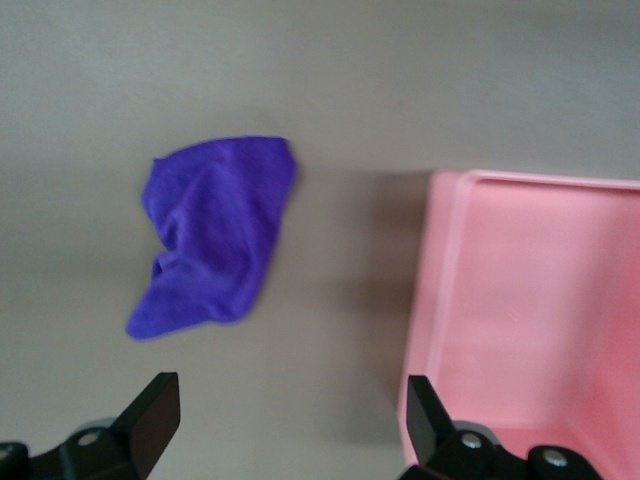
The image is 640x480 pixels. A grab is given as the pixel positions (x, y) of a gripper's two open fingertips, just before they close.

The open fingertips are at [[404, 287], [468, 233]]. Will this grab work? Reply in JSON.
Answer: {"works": true}

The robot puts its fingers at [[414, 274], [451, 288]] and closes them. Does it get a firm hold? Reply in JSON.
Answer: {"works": true}

